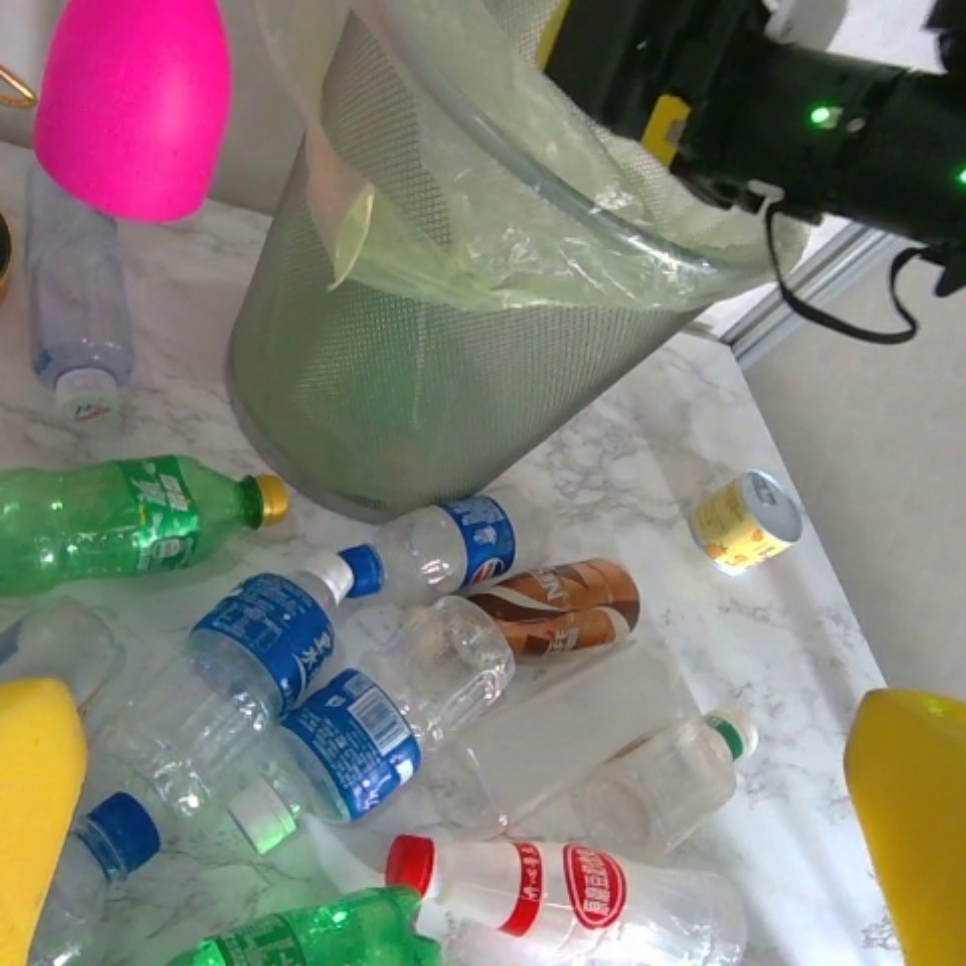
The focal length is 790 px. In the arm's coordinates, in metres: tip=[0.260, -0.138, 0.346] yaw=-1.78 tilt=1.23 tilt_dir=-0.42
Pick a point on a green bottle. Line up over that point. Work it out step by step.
Green bottle: pixel (121, 518)
Going straight down, the gripper lands: below the picture
Error right in the picture ~ -0.031 m
Error up in the picture ~ 0.183 m
Picture right, in the arm's axes = (cos(yaw), sin(yaw)) = (cos(-1.78), sin(-1.78)) = (-0.208, -0.978)
Picture up, in the arm's axes = (-sin(yaw), cos(yaw)) = (0.978, -0.208)
Move = error right * picture right + error up * picture up = -0.031 * (-0.208, -0.978) + 0.183 * (0.978, -0.208) = (0.185, -0.008) m
Goal = tip + move = (0.260, -0.138) + (0.185, -0.008) = (0.445, -0.146) m
Distance to move = sqrt(0.185**2 + (-0.008)**2) = 0.185 m
Already lined up (within 0.02 m)? 0.185 >= 0.02, so no
